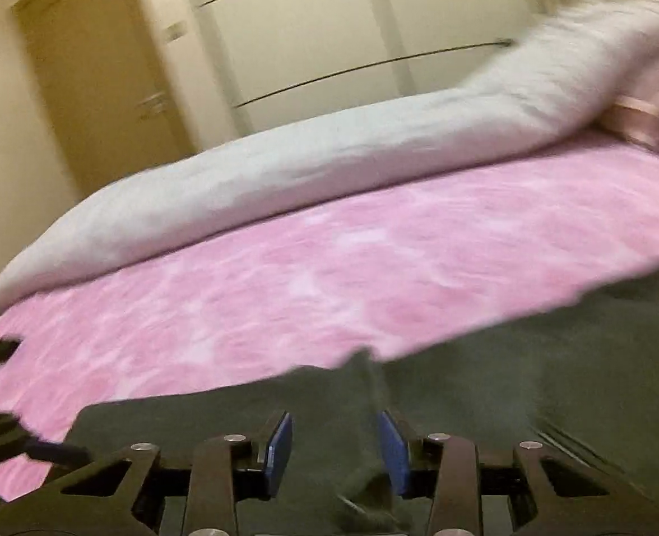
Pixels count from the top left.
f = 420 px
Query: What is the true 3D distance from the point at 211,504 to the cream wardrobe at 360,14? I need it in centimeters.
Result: 227cm.
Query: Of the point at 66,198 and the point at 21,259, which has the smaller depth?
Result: The point at 21,259.
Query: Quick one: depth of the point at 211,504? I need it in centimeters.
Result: 6cm.
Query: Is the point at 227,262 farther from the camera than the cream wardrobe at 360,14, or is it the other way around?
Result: The cream wardrobe at 360,14.
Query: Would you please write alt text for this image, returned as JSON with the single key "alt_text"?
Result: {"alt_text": "Tilted view from a gripper over dark fabric on a pink patterned bed, with a pale roll of bedding, a door and a cream wardrobe behind."}
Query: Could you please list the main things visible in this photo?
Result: The photo shows a pink patterned bed cover, a long pale rolled-up bedding item, dark fabric, a cream wardrobe, a wooden door and the gripper's jaws.
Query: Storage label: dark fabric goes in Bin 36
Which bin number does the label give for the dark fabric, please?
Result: The label says the dark fabric goes in bin 36.
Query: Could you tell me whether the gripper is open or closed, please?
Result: It is open.
